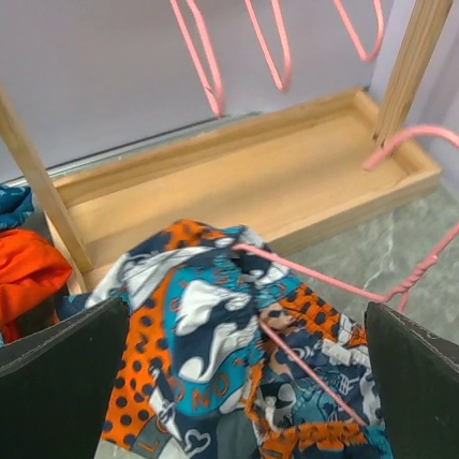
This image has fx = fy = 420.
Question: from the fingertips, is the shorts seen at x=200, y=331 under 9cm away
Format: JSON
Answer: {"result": false}

